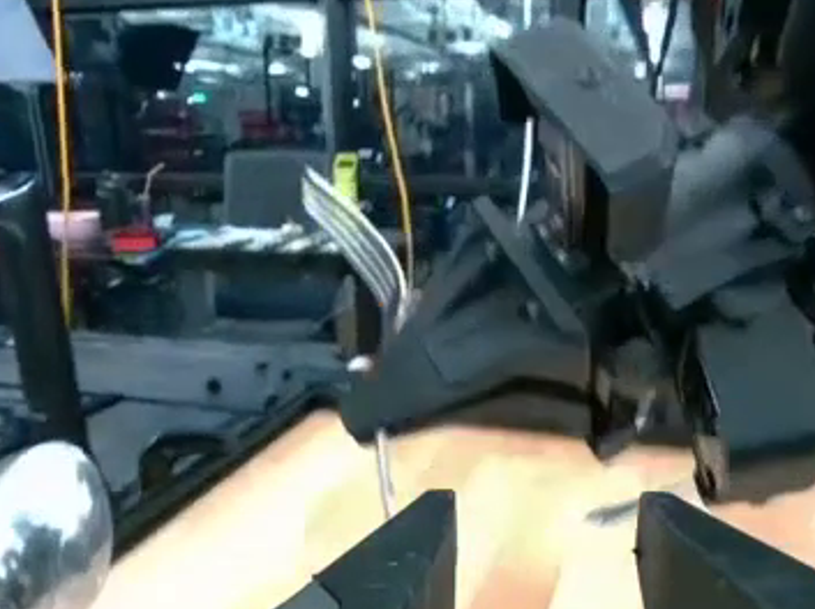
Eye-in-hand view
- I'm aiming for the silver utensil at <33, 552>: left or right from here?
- left
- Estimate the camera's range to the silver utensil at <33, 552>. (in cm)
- 20.9 centimetres
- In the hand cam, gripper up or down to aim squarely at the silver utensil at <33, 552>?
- down
